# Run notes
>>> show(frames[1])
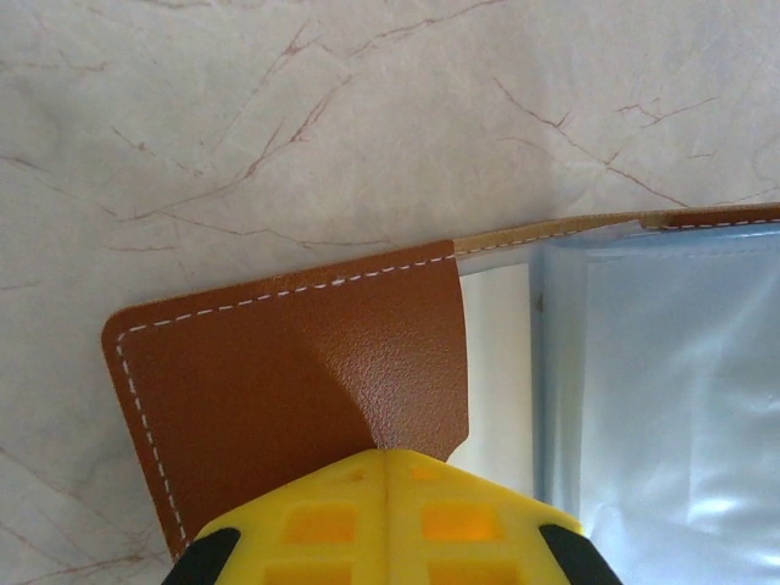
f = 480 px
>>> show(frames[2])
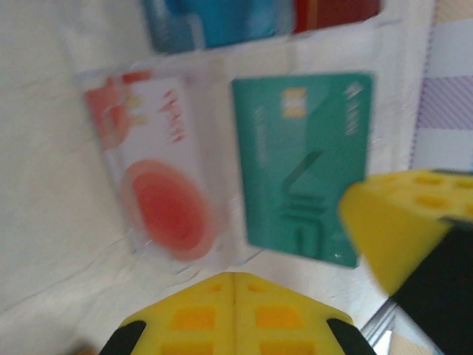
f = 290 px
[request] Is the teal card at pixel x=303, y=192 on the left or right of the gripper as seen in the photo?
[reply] right
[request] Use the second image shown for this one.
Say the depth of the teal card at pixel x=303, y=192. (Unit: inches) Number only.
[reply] 5.0
